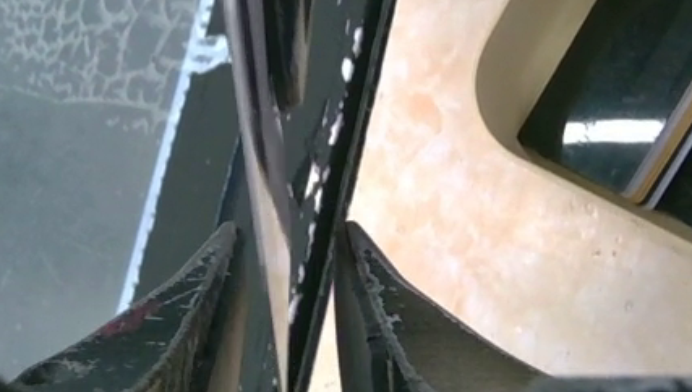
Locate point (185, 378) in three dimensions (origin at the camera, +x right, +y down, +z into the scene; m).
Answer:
(-0.018, 0.020, 0.077)

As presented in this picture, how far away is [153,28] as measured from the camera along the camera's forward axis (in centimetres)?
45.0

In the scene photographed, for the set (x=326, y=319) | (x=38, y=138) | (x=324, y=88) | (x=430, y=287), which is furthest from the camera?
(x=38, y=138)

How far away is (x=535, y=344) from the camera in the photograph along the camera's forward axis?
0.940 ft

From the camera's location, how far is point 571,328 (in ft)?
0.92

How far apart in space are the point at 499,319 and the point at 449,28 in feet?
0.45

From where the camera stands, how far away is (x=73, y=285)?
0.45 m

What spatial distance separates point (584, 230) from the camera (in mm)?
283

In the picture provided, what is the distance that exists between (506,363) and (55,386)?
1.90 inches

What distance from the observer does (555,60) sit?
0.29 meters

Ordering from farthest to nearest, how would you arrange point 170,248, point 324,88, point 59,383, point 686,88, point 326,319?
point 170,248 > point 324,88 > point 326,319 > point 686,88 > point 59,383

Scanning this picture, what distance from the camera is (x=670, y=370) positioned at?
0.26 metres

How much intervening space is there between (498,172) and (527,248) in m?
0.04

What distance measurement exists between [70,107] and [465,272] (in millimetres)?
319

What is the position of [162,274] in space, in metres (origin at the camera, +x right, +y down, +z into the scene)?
(-0.106, 0.045, 0.404)

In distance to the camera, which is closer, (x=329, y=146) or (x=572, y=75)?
(x=572, y=75)

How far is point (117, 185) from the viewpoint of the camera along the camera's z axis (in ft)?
1.45

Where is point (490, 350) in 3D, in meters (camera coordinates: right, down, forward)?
(0.017, 0.018, 0.087)

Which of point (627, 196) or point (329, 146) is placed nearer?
point (627, 196)

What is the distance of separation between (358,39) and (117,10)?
0.683 feet

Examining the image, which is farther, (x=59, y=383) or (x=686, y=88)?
(x=686, y=88)

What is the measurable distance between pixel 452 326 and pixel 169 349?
37mm

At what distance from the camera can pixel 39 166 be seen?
1.621 feet
